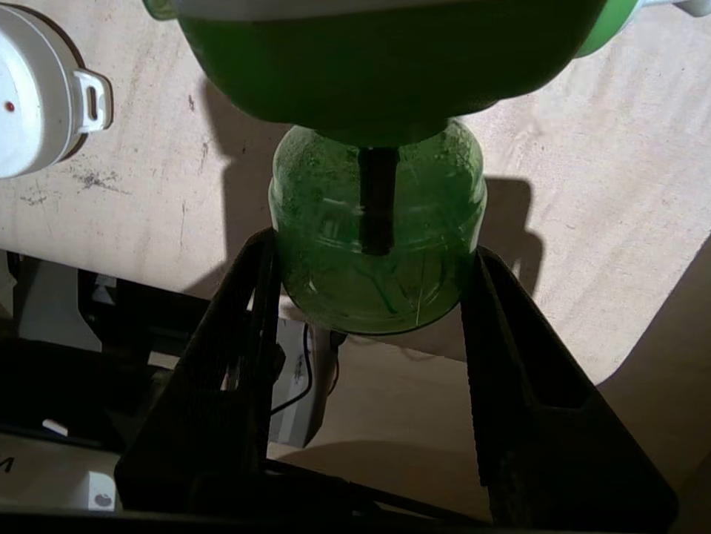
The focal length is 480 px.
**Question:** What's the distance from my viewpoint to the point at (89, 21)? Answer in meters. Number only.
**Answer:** 0.156

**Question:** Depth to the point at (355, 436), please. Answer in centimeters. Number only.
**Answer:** 124.7

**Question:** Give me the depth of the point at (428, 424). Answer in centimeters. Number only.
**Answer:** 122.6

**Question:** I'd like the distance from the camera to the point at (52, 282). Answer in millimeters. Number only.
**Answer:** 686

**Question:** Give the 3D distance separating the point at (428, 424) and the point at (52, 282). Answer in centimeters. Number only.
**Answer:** 91.4

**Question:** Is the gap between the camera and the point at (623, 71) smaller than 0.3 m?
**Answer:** yes

